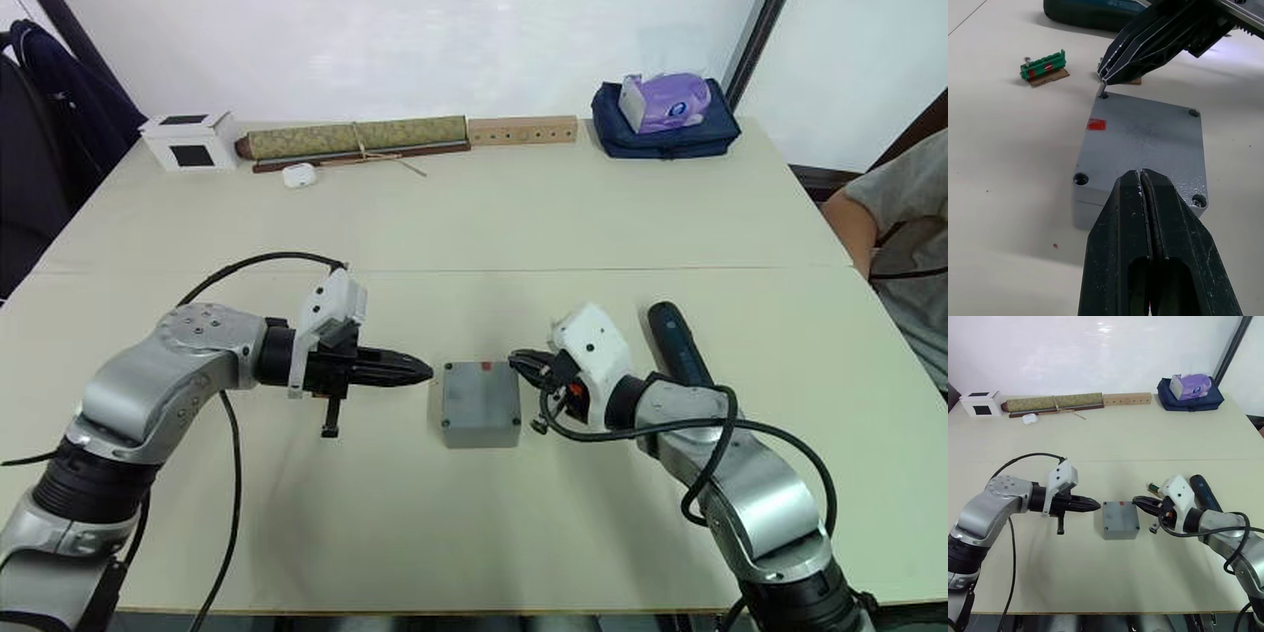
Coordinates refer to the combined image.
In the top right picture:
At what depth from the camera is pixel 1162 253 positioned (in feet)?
0.188

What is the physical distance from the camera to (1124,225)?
6.4 cm

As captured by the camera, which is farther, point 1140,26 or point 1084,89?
point 1084,89

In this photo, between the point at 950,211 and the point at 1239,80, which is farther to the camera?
the point at 1239,80

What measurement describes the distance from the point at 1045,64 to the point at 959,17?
0.137 meters

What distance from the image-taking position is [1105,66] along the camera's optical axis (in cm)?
17.3

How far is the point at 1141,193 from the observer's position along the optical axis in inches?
2.97

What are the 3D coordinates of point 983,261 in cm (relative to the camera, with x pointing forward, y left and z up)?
(13.9, 6.5, -5.5)

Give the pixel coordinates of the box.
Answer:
(1102, 204)

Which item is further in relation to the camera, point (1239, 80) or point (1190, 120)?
point (1239, 80)

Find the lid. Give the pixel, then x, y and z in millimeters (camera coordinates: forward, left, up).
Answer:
(1144, 141), at (145, -22, 9)

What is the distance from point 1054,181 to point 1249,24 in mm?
154

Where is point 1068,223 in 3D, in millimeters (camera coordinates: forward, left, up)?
(158, 23, -40)

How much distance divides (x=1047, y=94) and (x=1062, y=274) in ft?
0.494

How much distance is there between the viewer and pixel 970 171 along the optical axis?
6.81 inches

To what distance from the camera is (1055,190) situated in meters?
0.171

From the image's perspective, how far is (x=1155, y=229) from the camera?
6.3 cm

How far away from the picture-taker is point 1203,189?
0.429ft

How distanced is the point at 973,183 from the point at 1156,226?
143mm
